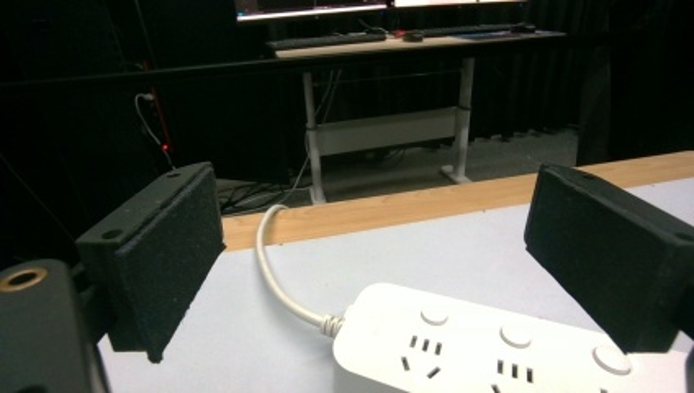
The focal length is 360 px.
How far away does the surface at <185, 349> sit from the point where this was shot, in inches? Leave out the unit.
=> 9
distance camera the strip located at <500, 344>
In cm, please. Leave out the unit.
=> 18
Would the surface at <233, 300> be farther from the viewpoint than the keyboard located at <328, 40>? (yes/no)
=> No
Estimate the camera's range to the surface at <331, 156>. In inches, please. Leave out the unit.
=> 81
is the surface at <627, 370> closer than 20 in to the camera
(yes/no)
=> Yes
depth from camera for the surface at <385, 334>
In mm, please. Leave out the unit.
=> 193
